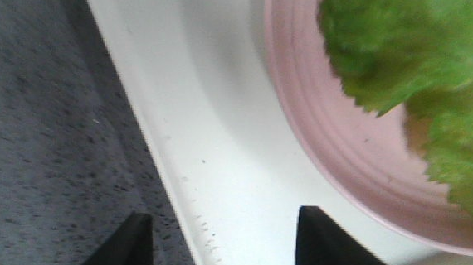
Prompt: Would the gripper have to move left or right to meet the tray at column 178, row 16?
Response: Easy: left.

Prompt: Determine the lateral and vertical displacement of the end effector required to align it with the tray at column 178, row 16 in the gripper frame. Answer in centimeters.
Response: It's 2.1 cm to the left and 5.0 cm up.

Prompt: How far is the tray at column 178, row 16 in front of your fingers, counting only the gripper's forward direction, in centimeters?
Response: About 11.7 cm along the axis.

